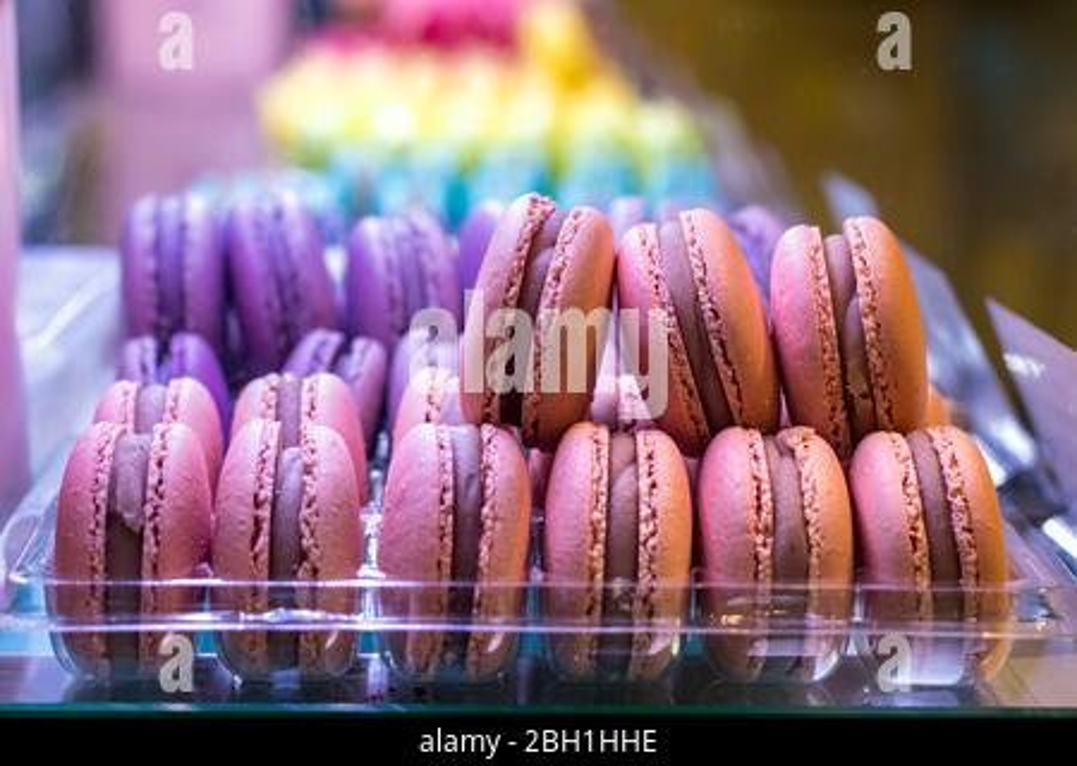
Which is the longer object end to end, the row of macarons located at (489, 532) or the brown macaron located at (616, 551)?
=> The row of macarons is the larger one.
Along its longest axis, how long is the purple macaron located at (278, 276)?
=> Probably 4.0 centimeters.
What does the macaron shell located at (417, 542) measure lengthwise?
=> 4.5 centimeters.
what length is the macaron located at (544, 302)
=> Approximately 4.6 centimeters.
